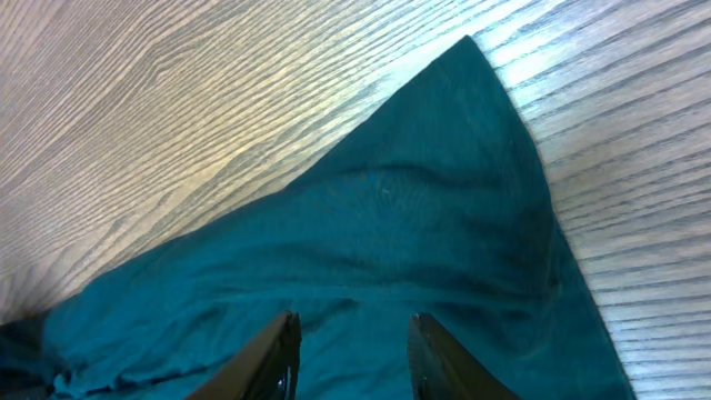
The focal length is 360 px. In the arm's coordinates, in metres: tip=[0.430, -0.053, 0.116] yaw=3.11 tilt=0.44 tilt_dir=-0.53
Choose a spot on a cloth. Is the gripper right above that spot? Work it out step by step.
Cloth: at (411, 229)
Spot straight below the gripper: (432, 219)
Error right in the picture ≈ -0.012 m
Error up in the picture ≈ -0.006 m
Picture right, in the arm's axes = (cos(yaw), sin(yaw)) = (cos(3.11), sin(3.11)) = (-1.000, 0.032)
Picture up, in the arm's axes = (-sin(yaw), cos(yaw)) = (-0.032, -1.000)
Move = error right × picture right + error up × picture up = -0.012 × (-1.000, 0.032) + (-0.006) × (-0.032, -1.000) = (0.012, 0.006) m
Goal = tip + move = (0.430, -0.053) + (0.012, 0.006) = (0.442, -0.047) m
Distance to move = √(0.012² + 0.006²) = 0.013 m
Lined up (within 0.02 m)? 0.013 < 0.02, so yes
